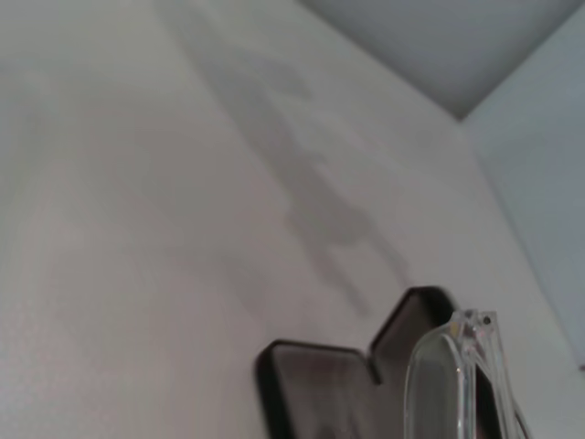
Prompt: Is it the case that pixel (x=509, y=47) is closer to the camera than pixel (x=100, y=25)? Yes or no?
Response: no

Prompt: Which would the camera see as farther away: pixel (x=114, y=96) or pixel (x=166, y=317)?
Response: pixel (x=114, y=96)

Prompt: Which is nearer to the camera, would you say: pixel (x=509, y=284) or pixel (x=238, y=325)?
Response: pixel (x=238, y=325)

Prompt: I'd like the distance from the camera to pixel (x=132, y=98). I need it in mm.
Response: roughly 336 mm

